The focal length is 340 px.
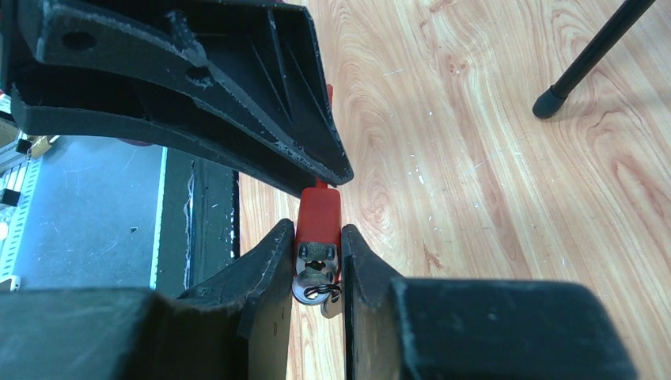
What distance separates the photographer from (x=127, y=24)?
3.47 inches

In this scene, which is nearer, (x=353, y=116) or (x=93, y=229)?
(x=353, y=116)

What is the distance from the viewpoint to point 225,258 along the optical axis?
15.26 inches

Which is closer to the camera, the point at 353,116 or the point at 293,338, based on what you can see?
the point at 293,338

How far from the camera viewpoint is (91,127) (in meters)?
0.127

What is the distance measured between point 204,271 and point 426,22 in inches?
14.91

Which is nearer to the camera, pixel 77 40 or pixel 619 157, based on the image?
pixel 77 40

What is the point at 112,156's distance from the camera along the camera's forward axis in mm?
553

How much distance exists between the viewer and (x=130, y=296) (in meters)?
0.036

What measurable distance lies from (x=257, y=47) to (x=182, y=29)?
39 millimetres

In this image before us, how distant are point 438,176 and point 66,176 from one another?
63.4cm

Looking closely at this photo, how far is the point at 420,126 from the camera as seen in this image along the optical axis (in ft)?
1.110

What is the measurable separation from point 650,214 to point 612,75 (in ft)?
0.392

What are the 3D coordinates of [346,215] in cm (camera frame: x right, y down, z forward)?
(1.4, 2.8, 34.0)

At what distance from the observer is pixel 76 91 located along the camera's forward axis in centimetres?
11.8

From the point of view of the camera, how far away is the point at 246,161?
15.3cm

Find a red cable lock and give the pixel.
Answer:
[318,218]

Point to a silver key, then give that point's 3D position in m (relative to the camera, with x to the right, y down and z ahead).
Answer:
(312,285), at (-0.007, 0.037, 0.128)

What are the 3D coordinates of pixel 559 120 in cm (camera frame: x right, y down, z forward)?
(19.2, -5.7, 28.5)
